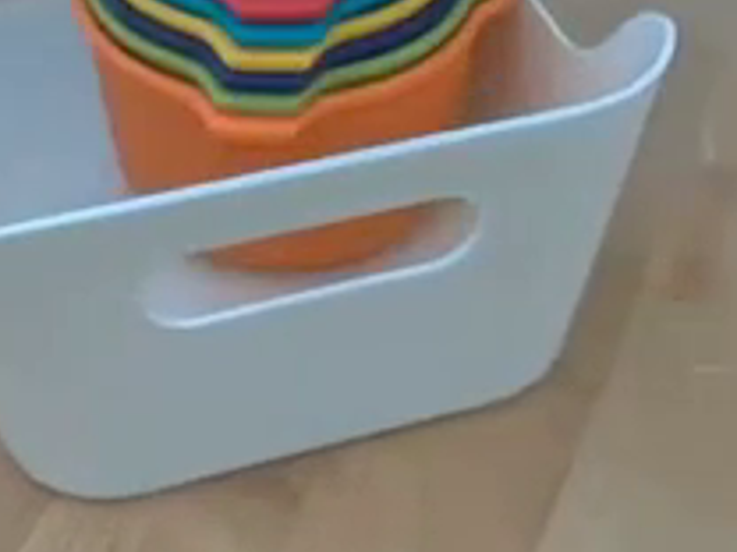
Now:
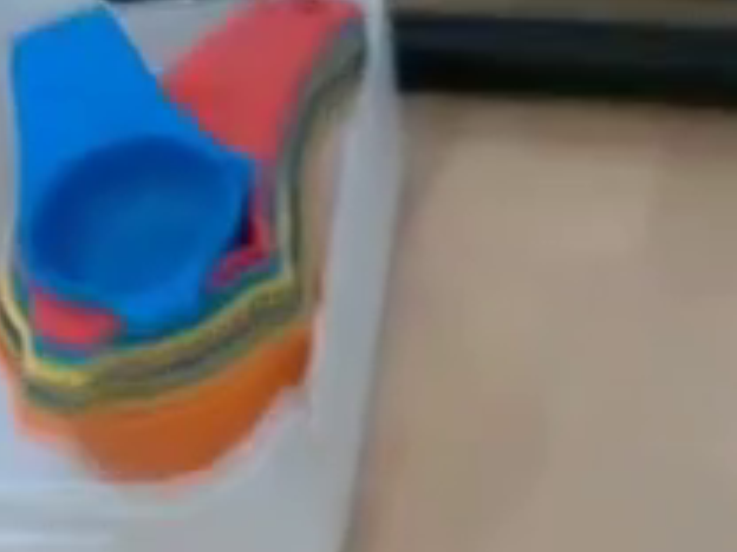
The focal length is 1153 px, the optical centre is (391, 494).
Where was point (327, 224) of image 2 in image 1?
out of view
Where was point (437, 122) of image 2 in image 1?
out of view
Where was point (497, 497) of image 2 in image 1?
hidden
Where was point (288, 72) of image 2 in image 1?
out of view
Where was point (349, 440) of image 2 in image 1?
out of view
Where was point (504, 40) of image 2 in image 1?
out of view
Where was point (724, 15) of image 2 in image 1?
out of view
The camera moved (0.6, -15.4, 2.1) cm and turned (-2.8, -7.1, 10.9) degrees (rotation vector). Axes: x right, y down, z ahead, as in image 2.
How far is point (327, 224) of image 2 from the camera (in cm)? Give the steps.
Same point in image 1: out of view, so can't triangulate
Depth by eye ≈ 26.1 cm
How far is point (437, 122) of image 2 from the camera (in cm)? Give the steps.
Same point in image 1: out of view, so can't triangulate
Depth by eye ≈ 36.3 cm
